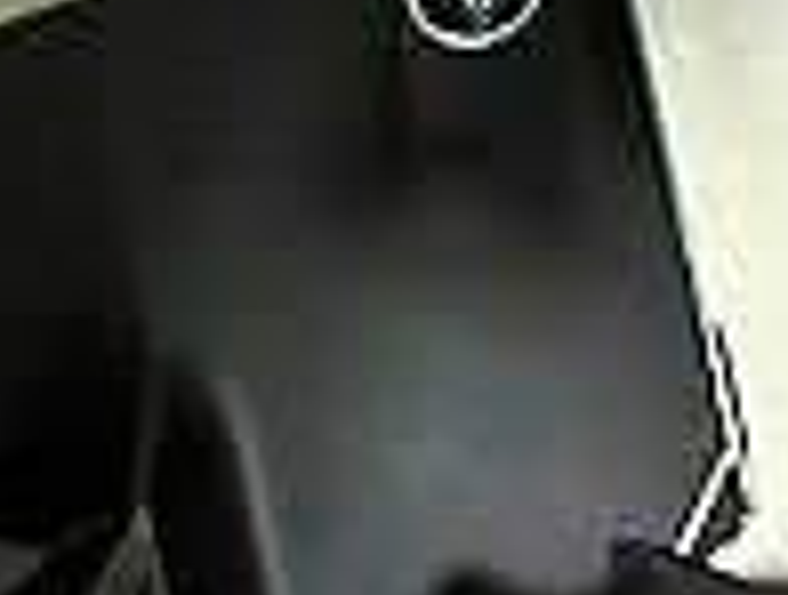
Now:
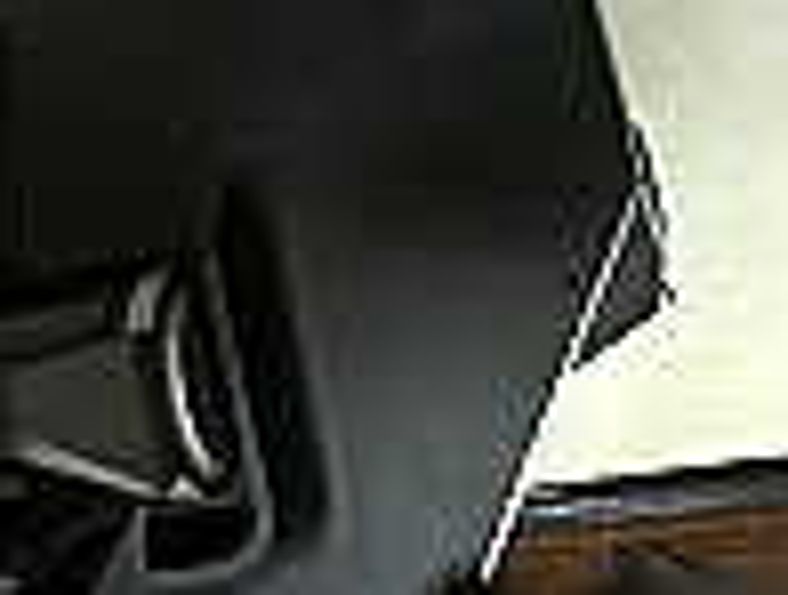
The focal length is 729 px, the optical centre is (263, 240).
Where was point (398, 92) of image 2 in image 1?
[396, 279]
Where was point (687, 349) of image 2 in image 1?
hidden
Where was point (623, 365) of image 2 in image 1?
hidden
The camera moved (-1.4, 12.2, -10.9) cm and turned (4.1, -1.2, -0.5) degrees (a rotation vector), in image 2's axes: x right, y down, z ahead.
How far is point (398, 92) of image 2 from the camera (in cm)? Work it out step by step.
Same point in image 1: (396, 279)
Lens distortion: small
With the camera's turn undone = (396, 279) rotated by (-4.1, 1.2, 0.5) degrees = (412, 333)
Parallax in y = 333 - 92 = 241 px
Pixels from centre = 333 - 240 = 93 px
Depth = (focal length * move down - pixels from centre * move ahead) / parallax = (729 * 12.2 - 93 * (-10.9)) / 241 = (8893.8 - (-1013.7)) / 241 = 9907.5 / 241 = 41.1 cm
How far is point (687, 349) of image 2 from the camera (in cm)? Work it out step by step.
Same point in image 1: hidden, so can't triangulate
Depth: about 61.9 cm
